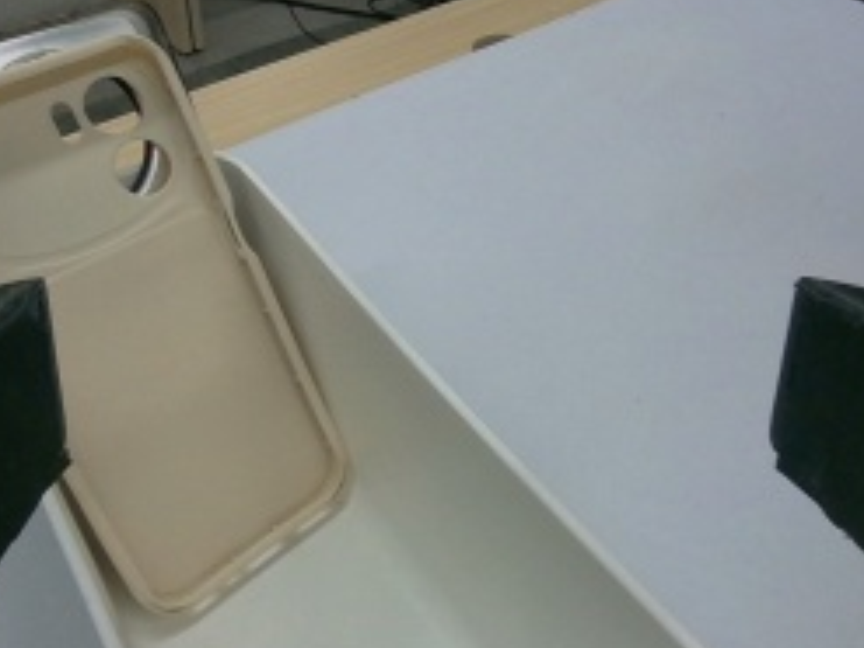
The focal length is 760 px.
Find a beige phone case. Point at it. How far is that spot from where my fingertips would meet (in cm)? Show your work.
Where the fingertips would meet: pixel (419, 303), depth ≈ 11.4 cm
Beige phone case: pixel (71, 190), depth ≈ 22.9 cm
Ahead = object depth - fingertip depth = 22.9 - 11.4 = 11.5 cm
Right of the fingertips ≈ -9.5 cm
Down from the fingertips ≈ -2.6 cm
Total distance = sqrt(ahead^2 + right^2 + down^2) = sqrt(11.5^2 + (-9.5)^2 + (-2.6)^2) = 15.1 cm
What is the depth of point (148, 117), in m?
0.241
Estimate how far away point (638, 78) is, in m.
0.492
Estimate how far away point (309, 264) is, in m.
0.232
